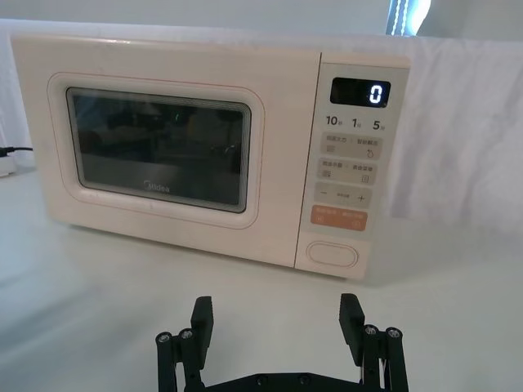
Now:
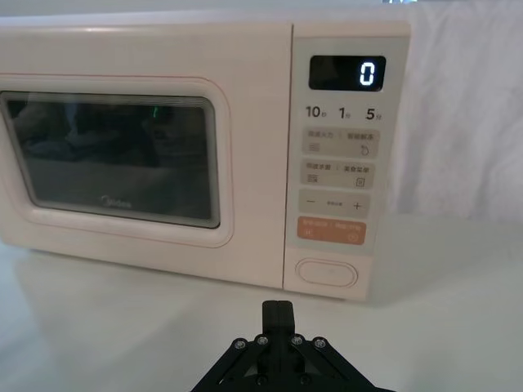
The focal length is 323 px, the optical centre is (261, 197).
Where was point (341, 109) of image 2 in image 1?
[354, 119]
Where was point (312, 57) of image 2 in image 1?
[334, 78]
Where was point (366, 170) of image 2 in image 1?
[370, 169]
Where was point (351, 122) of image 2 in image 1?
[361, 131]
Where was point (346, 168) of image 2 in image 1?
[354, 167]
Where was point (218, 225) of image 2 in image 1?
[244, 210]
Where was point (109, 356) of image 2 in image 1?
[152, 310]
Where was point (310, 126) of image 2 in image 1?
[329, 131]
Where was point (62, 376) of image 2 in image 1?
[115, 321]
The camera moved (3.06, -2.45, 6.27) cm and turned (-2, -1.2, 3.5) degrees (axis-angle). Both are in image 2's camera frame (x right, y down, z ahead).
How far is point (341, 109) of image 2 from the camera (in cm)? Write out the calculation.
Same point in image 1: (354, 119)
Lens distortion: small
Without the rotation = (354, 119) rotated by (2, 1.2, -3.5) degrees = (357, 101)
Disparity in x = 357 - 341 = 16 px
Pixels from centre = 357 - 261 = 96 px
Depth = (focal length * move right - pixels from centre * move ahead) / disparity = (323 * 3.06 - 96 * 6.27) / 16 = (988.38 - 601.92) / 16 = 386.46 / 16 = 24.2 cm
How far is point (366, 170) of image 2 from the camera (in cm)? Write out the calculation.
Same point in image 1: (370, 169)
Lens distortion: small
Without the rotation = (370, 169) rotated by (2, 1.2, -3.5) degrees = (376, 150)
Disparity in y = 150 - 170 = -20 px
Pixels from centre = 150 - 197 = -47 px
Depth = (focal length * move down - pixels from centre * move ahead) / disparity = (323 * (-2.45) - (-47) * 6.27) / (-20) = (-791.35 - (-294.69)) / (-20) = -496.66 / (-20) = 24.8 cm
